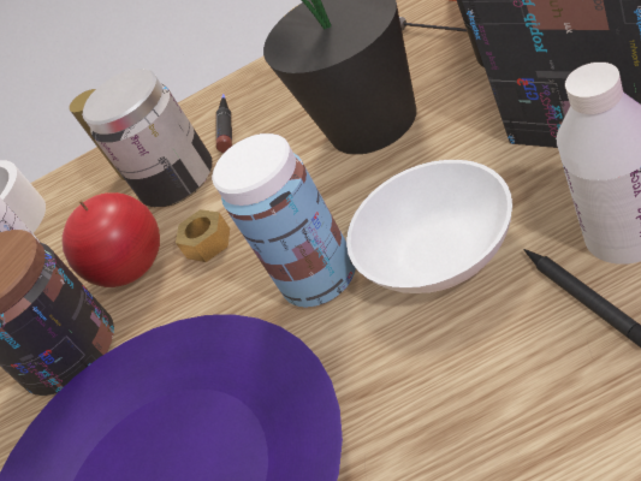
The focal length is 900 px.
[INFO] closest between the marker at (223, 126) and the bottle at (613, 167): The bottle.
[INFO] d(the spot at (132, 247), the jar at (148, 137)): 10 cm.
[INFO] closer to viewer the jar at (148, 137) vs the spot at (615, 136): The spot at (615, 136).
[INFO] sensor-to-spot at (134, 117) distance: 75 cm.
[INFO] depth reading for the spot at (236, 321): 66 cm.
[INFO] sensor-to-spot at (132, 247) distance: 72 cm.
[INFO] measured depth of the spot at (238, 250): 74 cm.
[INFO] depth reading for the spot at (593, 295): 56 cm.
